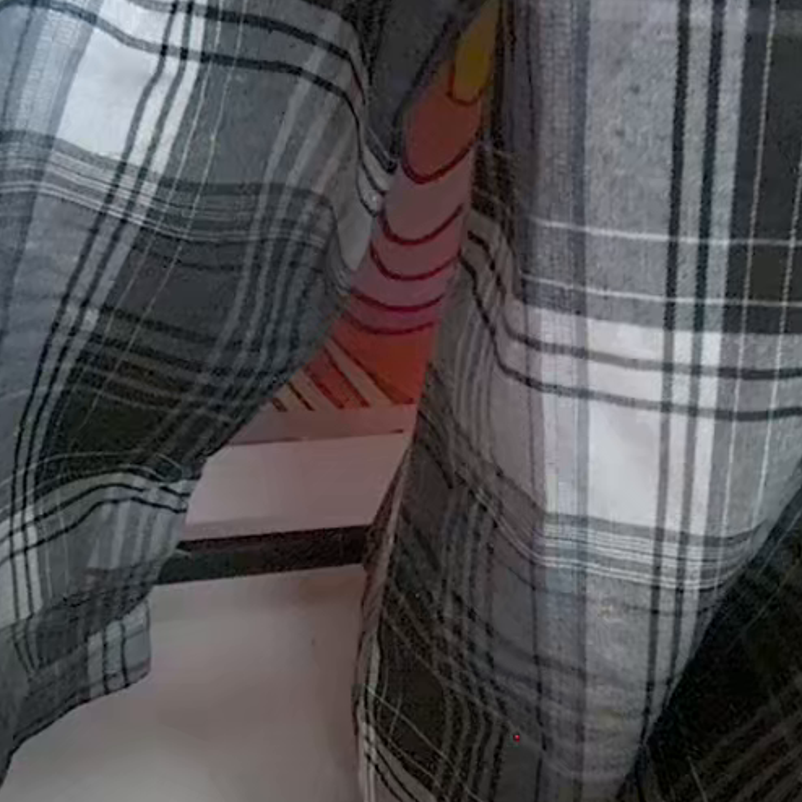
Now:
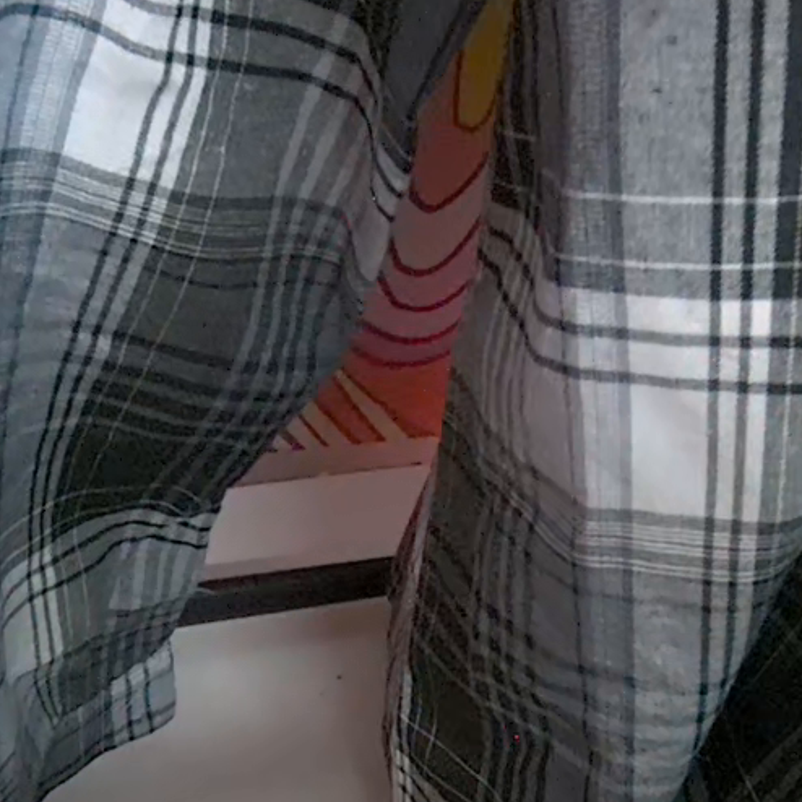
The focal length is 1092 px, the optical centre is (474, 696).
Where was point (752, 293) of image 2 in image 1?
[704, 325]
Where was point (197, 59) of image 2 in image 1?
[190, 52]
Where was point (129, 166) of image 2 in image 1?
[120, 151]
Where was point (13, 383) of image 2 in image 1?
[1, 351]
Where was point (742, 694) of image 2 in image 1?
[690, 688]
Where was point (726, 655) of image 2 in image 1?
[672, 655]
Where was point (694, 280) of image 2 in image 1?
[650, 309]
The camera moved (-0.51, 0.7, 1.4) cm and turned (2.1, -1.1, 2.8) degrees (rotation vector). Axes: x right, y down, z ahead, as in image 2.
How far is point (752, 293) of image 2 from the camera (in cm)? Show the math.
Match in image 1: (704, 325)
Lens distortion: small, but non-square pixels can throw off triangulation
Depth ≈ 19.6 cm
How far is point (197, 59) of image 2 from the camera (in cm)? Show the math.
Match in image 1: (190, 52)
Lens distortion: small, but non-square pixels can throw off triangulation
Depth ≈ 24.4 cm
